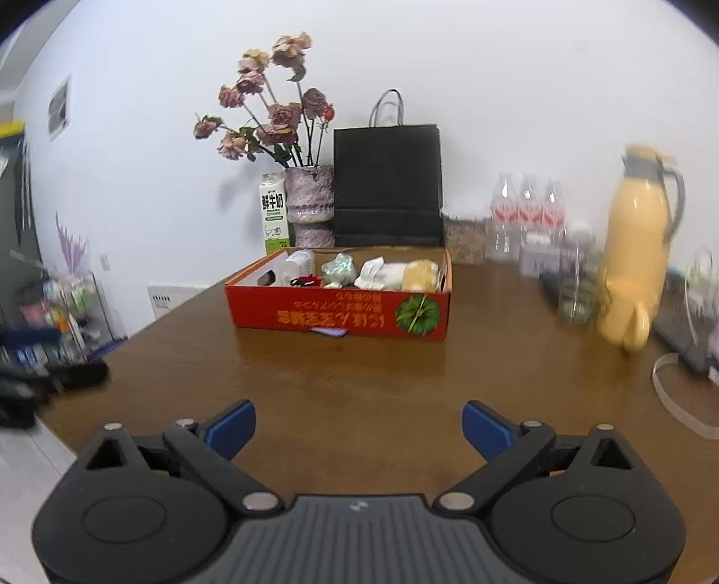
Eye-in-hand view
**Question:** camera to point (464, 209) distance pls
(Unit: cm) Format: JSON
**Answer:** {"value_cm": 75.8}

**Question:** Which is nearer in depth, point (437, 351) or point (295, 398)? Format: JSON
**Answer:** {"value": "point (295, 398)"}

**Question:** What distance separates point (584, 362) from the camera? (Unit: cm) Format: JSON
**Answer:** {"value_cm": 36.9}

**Question:** distance from point (584, 362) to point (425, 470)? (Unit: cm) Format: JSON
**Answer:** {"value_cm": 27.5}

**Question:** What's the 3D distance point (437, 351) to point (295, 398)? (Unit: cm) Format: JSON
**Answer:** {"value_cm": 18.7}

